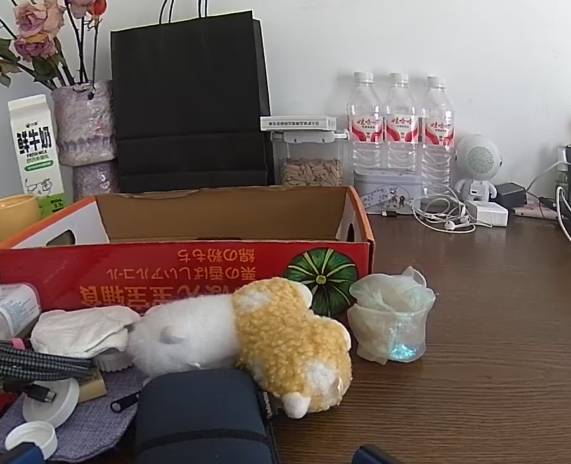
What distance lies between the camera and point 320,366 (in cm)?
24.3

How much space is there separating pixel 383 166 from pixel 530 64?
37.0 centimetres

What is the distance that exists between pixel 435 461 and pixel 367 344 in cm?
10.0

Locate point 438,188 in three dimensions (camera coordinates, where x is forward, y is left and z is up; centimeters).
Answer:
(80.1, -27.0, 8.5)

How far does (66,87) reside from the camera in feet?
2.39

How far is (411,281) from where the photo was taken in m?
0.31

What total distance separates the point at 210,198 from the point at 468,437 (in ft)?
1.37

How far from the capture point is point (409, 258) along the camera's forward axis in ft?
1.75

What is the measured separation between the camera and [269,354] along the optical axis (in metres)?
0.25

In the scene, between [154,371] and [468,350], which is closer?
[154,371]

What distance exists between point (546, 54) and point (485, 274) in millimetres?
551

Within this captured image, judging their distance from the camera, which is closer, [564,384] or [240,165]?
[564,384]

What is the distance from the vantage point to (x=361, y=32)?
2.573ft

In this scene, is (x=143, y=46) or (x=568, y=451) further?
(x=143, y=46)

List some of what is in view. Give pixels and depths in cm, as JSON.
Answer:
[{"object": "dark woodgrain table", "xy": [484, 386], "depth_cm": 28.8}, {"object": "woolly white-and-yellow plush", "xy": [250, 338], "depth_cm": 26.8}]

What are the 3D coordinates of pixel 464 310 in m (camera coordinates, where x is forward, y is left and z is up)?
(0.400, -0.163, -0.063)

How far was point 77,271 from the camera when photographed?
0.36m

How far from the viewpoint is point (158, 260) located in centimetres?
35.7
